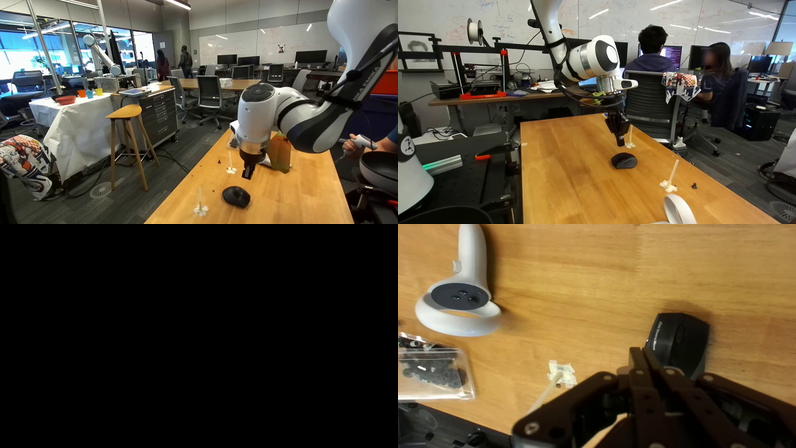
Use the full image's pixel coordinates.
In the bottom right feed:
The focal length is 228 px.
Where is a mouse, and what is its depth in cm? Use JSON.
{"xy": [690, 332], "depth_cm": 23.3}
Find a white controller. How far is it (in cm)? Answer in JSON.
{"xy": [473, 261], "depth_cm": 28.1}
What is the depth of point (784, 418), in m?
0.09
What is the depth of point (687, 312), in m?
0.25
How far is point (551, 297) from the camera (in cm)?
29.7
